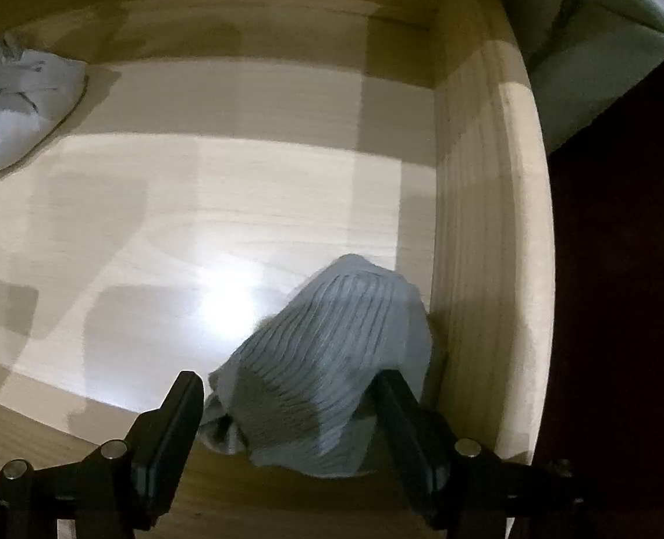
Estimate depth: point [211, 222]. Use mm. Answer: About 187 millimetres
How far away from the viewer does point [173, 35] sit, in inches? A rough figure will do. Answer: About 8 inches
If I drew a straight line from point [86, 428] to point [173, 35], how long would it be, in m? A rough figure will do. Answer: About 0.28 metres
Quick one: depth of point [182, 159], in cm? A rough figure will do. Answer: About 19 centimetres
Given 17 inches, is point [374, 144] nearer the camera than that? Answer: Yes
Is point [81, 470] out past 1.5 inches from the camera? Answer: Yes
